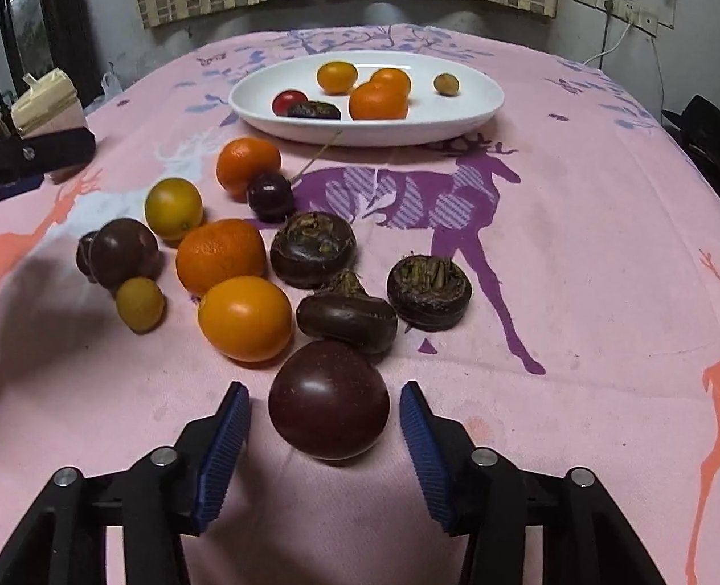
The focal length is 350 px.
<question>How far is the point at (112, 322) from me, looking through this camera?
A) 15.3 centimeters
B) 148.5 centimeters
C) 32.7 centimeters
D) 69.7 centimeters</question>
<answer>A</answer>
<question>At what distance from the camera does the point at (490, 167) appear?
A) 38.4 centimeters
B) 63.2 centimeters
C) 23.4 centimeters</question>
<answer>C</answer>
<question>I want the one farther from the camera, the point at (54, 225) or the point at (502, 491).
A) the point at (54, 225)
B) the point at (502, 491)</question>
<answer>A</answer>
<question>Find the distance between the point at (291, 377) and the camera.
A) 10.1 centimeters
B) 5.8 centimeters</question>
<answer>A</answer>
<question>Give the depth of the point at (241, 335) relative to the camera.
A) 2.7 centimeters
B) 26.1 centimeters
C) 5.8 centimeters
D) 12.3 centimeters</question>
<answer>D</answer>
